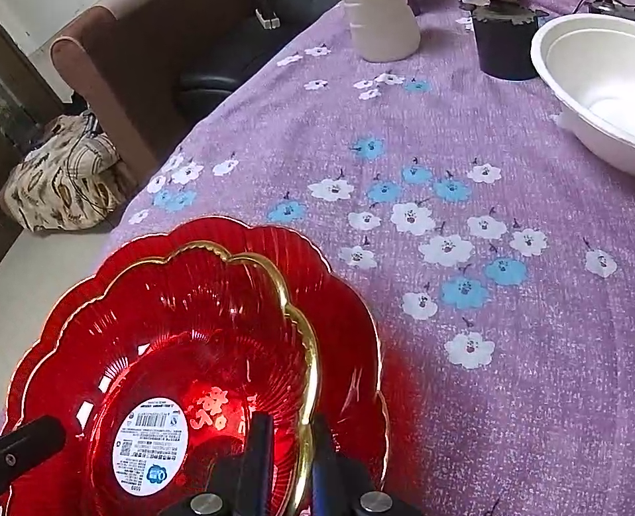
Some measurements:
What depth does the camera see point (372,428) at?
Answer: Close to 0.113 metres.
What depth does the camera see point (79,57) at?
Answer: Close to 0.962 metres.
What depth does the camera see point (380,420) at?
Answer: Close to 0.113 metres.
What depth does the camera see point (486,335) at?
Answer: Close to 0.169 metres.
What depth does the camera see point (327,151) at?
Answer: Close to 0.287 metres.
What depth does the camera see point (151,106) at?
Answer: Close to 1.211 metres.
